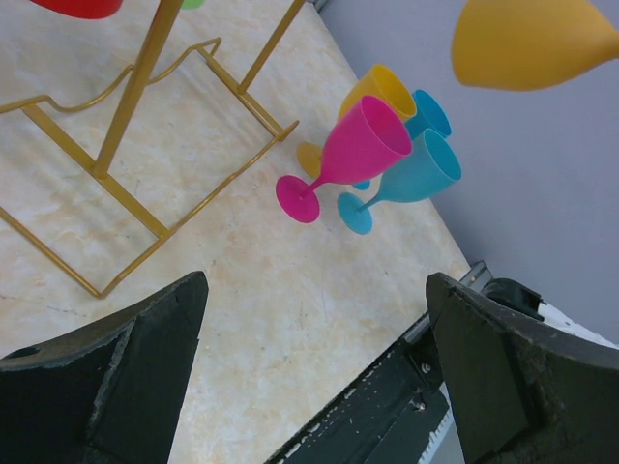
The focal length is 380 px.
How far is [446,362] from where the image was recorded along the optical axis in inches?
4.97

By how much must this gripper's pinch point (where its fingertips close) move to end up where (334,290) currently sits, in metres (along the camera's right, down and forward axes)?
(0.024, 0.055, 0.338)

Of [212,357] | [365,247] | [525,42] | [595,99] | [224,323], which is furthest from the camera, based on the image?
[595,99]

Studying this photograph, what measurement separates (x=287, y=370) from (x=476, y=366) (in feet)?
1.030

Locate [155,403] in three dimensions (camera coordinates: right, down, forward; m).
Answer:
(-0.044, 0.047, 0.103)

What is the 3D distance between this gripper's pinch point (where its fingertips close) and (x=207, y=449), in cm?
24.0

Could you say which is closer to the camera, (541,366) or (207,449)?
(541,366)

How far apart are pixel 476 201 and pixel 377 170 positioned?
46.2 centimetres

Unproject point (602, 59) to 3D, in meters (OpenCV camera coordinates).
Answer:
(0.204, -0.123, 0.266)

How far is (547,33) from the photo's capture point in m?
0.268

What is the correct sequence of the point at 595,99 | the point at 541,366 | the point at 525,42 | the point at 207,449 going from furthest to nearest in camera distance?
the point at 595,99
the point at 207,449
the point at 525,42
the point at 541,366

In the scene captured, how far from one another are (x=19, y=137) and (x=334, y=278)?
0.359m

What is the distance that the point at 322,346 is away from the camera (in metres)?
0.433

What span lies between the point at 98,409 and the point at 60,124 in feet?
1.186

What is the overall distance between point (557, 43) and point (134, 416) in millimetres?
333

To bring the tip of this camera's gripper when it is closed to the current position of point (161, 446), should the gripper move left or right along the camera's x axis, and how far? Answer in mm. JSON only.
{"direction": "left", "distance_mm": 45}

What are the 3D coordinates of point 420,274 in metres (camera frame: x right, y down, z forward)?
(0.180, 0.070, 0.642)

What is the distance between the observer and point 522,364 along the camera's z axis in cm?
7.9

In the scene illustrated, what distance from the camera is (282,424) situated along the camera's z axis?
359 mm

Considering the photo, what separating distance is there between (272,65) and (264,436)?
0.556m

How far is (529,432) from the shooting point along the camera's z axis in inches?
3.04

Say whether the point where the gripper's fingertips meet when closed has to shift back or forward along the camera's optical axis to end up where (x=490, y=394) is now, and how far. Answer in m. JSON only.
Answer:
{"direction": "back", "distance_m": 0.055}

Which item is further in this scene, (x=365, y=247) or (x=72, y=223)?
(x=365, y=247)

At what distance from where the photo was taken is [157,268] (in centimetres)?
34.8

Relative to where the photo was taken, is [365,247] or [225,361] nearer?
[225,361]

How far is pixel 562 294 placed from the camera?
739 millimetres

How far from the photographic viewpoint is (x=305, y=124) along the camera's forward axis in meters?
0.620
